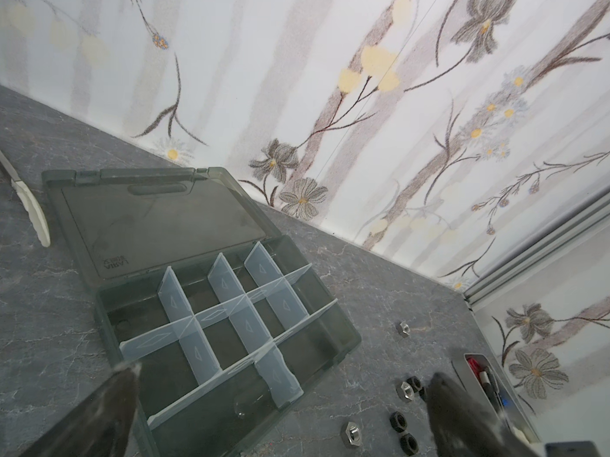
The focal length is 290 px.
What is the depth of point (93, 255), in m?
0.34
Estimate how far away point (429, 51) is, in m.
0.49
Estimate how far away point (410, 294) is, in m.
0.68
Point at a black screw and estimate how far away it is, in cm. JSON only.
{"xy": [397, 419], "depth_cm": 41.5}
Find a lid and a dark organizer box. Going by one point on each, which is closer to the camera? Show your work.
Lid: pixel (139, 218), depth ≈ 42.5 cm
Dark organizer box: pixel (217, 307), depth ≈ 33.9 cm
Depths: 33.9 < 42.5
Closer to the camera: dark organizer box
